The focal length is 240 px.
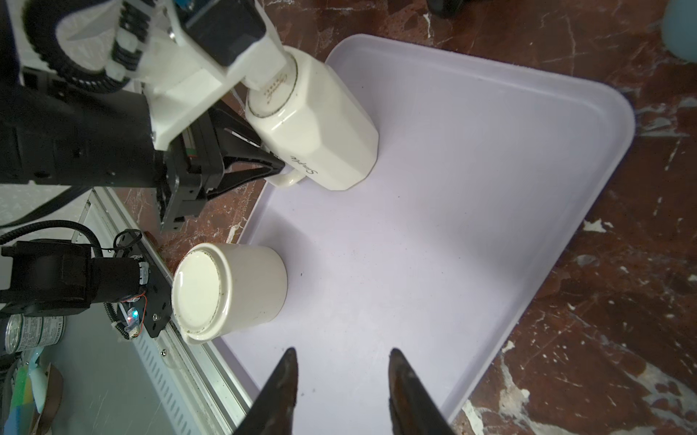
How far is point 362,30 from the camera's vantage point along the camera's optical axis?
282 millimetres

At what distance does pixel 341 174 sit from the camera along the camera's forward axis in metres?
0.231

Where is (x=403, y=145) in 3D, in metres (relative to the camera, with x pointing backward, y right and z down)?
(-0.238, 0.061, -0.067)

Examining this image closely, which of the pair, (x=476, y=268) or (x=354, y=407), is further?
(x=354, y=407)

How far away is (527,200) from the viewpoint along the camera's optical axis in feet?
0.613

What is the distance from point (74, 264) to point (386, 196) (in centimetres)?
40.4

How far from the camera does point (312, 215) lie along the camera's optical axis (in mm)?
274

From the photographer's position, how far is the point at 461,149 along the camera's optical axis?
214mm

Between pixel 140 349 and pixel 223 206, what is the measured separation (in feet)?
0.854

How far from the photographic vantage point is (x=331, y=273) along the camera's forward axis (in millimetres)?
255

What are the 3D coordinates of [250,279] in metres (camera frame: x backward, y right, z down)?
(-0.227, -0.084, 0.052)

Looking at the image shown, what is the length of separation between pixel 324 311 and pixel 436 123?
0.204 meters

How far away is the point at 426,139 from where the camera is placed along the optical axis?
22.9 centimetres

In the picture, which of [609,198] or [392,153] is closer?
[609,198]

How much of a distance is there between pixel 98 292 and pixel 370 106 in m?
0.436

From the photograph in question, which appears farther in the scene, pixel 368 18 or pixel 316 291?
pixel 368 18

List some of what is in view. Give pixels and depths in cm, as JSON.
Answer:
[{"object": "lavender tray", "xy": [453, 187], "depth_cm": 21.3}, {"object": "cream faceted mug", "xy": [312, 125], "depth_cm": 17.8}]

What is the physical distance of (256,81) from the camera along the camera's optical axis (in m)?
0.146
